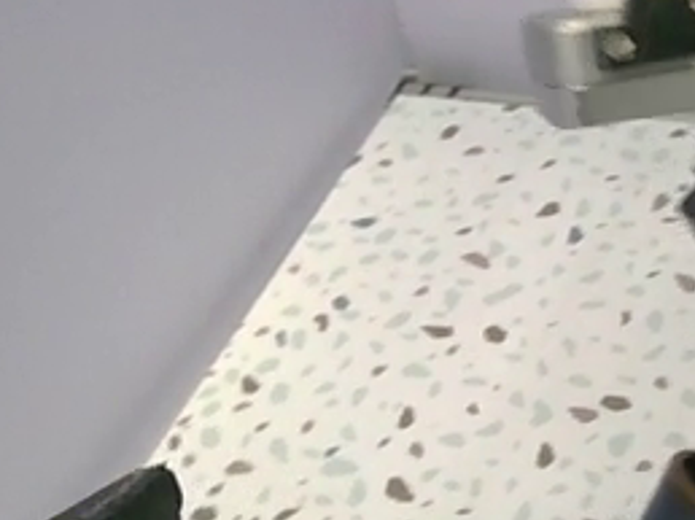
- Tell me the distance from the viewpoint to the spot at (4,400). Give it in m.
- The estimated depth of the spot at (4,400) from the camera is 0.707 meters.
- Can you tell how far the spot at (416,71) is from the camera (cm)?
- The spot at (416,71) has a depth from the camera of 106.4 centimeters.
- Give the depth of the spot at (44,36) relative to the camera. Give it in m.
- Seen from the camera, the spot at (44,36) lies at a depth of 0.693 meters.
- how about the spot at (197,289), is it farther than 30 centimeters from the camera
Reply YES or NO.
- YES
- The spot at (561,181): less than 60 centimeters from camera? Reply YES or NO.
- NO
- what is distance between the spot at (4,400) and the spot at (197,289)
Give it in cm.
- The estimated distance from the spot at (197,289) to the spot at (4,400) is 18.4 centimeters.
